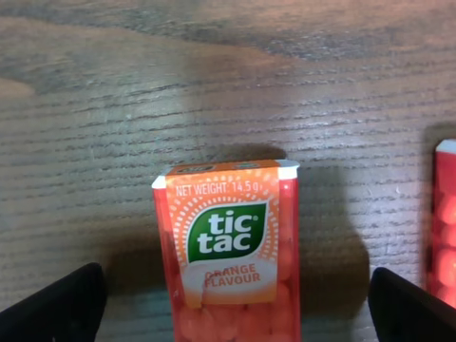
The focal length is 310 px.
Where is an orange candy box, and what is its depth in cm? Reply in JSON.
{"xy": [228, 202], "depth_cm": 7.9}
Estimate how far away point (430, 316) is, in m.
0.066
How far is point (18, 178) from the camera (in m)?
0.090
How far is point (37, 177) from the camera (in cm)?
9.0
